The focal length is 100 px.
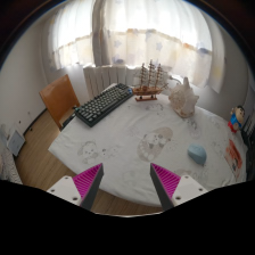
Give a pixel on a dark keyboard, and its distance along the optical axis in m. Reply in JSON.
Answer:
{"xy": [104, 105], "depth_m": 0.447}

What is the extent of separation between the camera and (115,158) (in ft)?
1.039

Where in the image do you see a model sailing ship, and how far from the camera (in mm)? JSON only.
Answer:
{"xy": [150, 80], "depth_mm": 453}

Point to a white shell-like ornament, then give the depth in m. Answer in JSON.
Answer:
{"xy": [182, 96], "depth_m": 0.432}

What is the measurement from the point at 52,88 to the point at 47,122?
123.3 centimetres

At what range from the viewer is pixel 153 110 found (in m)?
0.485

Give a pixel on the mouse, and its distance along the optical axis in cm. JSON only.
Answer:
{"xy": [198, 153], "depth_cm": 29.3}

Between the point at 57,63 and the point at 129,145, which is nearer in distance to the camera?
the point at 129,145

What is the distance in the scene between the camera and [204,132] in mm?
397

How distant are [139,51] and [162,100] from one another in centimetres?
43.2

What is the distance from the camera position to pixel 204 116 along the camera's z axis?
1.567 ft

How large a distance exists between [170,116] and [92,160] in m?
0.397

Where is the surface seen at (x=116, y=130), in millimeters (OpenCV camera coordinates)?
(-43, 13, 395)

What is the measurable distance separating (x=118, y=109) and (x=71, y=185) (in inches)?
16.78

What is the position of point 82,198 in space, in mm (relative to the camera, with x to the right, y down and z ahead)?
(-39, 63, 63)

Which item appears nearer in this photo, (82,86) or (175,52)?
(175,52)

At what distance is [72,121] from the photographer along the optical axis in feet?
1.376

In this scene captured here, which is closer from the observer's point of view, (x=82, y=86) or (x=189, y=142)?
(x=189, y=142)

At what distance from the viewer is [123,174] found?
282 mm

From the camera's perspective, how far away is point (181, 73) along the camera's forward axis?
1.863ft

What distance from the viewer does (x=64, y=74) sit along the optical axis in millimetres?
1044
